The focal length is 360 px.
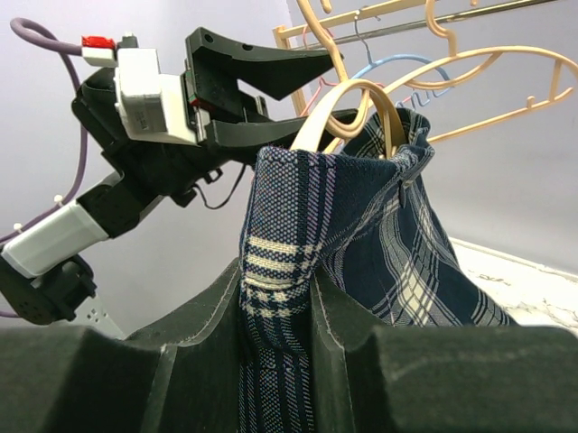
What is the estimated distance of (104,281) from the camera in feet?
2.718

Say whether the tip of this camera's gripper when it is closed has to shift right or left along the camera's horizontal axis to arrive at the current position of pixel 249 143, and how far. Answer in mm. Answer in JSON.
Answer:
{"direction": "left", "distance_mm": 25}

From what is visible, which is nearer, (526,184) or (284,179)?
(284,179)

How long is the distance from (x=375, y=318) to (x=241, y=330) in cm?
4.5

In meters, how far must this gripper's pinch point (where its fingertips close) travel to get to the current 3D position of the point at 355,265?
0.037

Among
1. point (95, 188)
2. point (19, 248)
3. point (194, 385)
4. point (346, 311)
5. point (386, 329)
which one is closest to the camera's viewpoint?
point (386, 329)

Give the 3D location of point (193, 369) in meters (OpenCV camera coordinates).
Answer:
(-0.017, 0.026, 0.061)

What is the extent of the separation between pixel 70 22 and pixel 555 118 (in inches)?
36.71

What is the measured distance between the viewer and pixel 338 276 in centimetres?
14.6

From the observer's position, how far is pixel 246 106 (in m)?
0.318

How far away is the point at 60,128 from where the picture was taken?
27.92 inches

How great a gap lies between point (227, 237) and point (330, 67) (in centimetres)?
75.2

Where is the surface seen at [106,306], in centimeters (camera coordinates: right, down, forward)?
(-44.7, 21.2, 84.7)

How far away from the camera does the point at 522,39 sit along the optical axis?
2.000ft

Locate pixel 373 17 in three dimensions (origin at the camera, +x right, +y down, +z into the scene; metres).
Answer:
(0.117, -0.287, 0.502)

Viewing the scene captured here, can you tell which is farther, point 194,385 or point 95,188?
point 95,188

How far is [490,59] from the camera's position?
460 mm

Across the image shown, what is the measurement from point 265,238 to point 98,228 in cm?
35.5

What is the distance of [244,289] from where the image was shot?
0.105 meters

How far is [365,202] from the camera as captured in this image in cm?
13.1

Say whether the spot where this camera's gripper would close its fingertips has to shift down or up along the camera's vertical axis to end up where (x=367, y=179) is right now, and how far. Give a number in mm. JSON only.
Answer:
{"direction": "up", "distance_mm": 33}

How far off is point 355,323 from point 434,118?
847mm

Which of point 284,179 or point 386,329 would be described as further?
point 284,179

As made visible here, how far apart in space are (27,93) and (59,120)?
6.6cm

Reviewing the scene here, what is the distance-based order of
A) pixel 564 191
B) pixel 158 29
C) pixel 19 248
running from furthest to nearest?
pixel 158 29
pixel 564 191
pixel 19 248

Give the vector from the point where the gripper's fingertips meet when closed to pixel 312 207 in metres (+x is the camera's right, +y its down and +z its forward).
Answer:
(0.012, -0.023, -0.049)

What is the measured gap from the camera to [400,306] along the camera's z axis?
0.183m
